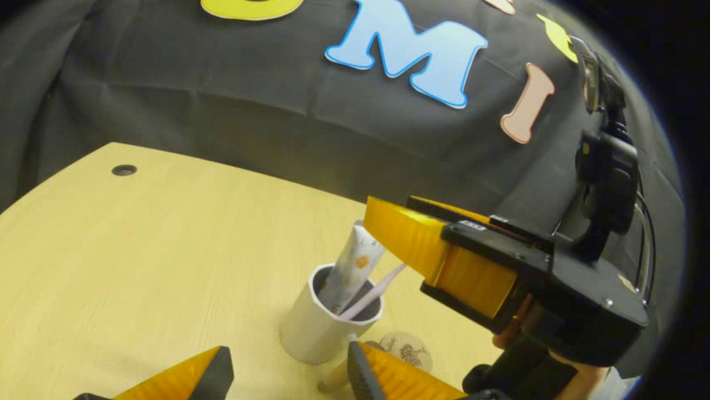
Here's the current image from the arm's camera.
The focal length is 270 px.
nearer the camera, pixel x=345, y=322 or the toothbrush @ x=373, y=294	Pixel x=345, y=322.
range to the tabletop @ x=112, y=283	205mm.
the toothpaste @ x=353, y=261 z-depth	240mm.
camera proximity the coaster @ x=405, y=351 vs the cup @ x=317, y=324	The cup.
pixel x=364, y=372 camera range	100mm.
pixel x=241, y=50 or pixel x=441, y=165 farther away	Pixel x=441, y=165.
